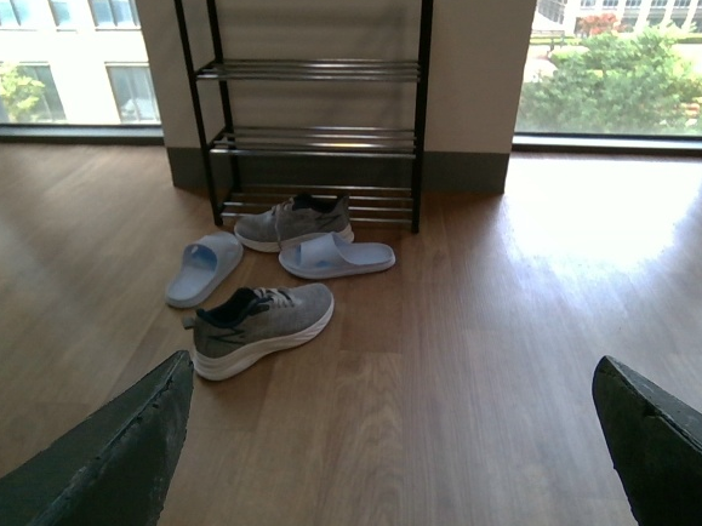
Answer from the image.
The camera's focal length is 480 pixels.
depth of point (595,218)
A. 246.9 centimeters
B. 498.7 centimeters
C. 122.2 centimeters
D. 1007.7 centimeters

C.

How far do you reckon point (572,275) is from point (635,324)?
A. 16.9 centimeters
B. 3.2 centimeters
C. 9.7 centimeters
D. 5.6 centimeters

A.

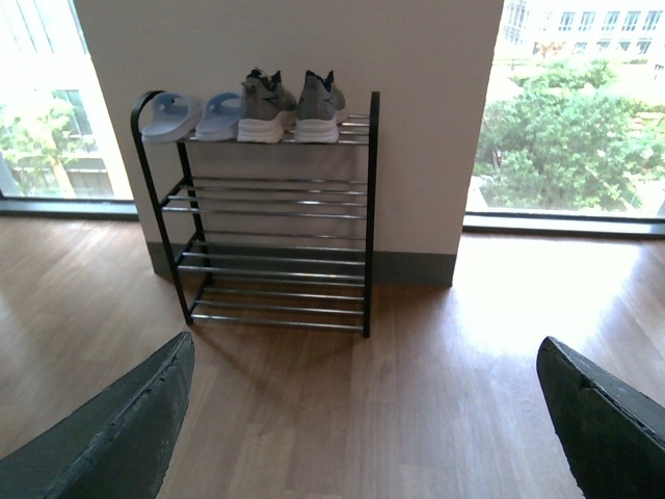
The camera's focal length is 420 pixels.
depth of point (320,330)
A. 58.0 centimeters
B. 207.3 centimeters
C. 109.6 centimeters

C.

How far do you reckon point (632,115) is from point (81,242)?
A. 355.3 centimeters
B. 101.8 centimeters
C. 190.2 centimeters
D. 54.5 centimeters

C.

